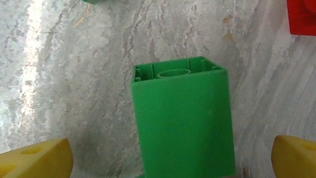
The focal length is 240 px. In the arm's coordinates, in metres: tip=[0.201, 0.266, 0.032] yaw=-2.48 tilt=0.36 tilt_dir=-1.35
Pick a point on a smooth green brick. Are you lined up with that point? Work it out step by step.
Smooth green brick: pixel (181, 122)
Going straight down, the gripper lands at: (172, 149)
Gap right in the picture ≈ 0.001 m
Gap up in the picture ≈ 0.016 m
Picture right, in the arm's axes = (cos(yaw), sin(yaw)) = (cos(-2.48), sin(-2.48)) = (-0.789, -0.614)
Picture up, in the arm's axes = (-sin(yaw), cos(yaw)) = (0.614, -0.789)
Move = gap right × picture right + gap up × picture up = 0.001 × (-0.789, -0.614) + 0.016 × (0.614, -0.789) = (0.009, -0.013) m
Goal = tip + move = (0.201, 0.266) + (0.009, -0.013) = (0.210, 0.253) m
Distance to move = √(0.009² + (-0.013)²) = 0.016 m
Lined up (within 0.02 m)? 0.016 < 0.02, so yes
